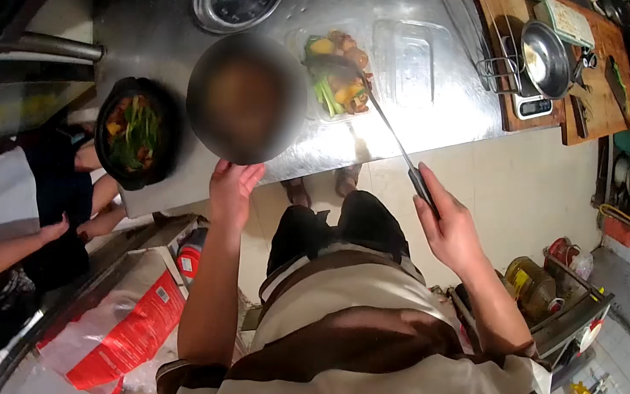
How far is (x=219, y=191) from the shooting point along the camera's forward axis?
1.306ft

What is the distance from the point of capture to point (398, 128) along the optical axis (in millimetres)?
447

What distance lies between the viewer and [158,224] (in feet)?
4.20

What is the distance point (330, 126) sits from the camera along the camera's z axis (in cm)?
43.9

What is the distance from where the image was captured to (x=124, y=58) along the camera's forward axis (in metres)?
0.40

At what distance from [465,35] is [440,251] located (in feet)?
1.37

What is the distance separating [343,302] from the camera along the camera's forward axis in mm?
290

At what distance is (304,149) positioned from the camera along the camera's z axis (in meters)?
0.45

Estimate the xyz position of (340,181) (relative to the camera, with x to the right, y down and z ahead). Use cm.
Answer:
(12.3, -7.4, 126.2)

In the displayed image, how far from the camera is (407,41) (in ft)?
1.28

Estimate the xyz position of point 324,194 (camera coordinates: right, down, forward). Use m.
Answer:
(0.048, -0.011, 1.323)

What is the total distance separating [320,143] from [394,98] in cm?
15.4

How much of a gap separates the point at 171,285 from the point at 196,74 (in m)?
0.82

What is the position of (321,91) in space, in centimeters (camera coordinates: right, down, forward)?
(1.0, -16.4, 39.0)

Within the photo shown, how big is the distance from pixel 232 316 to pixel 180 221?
1.04 metres

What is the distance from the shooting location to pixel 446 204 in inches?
11.62
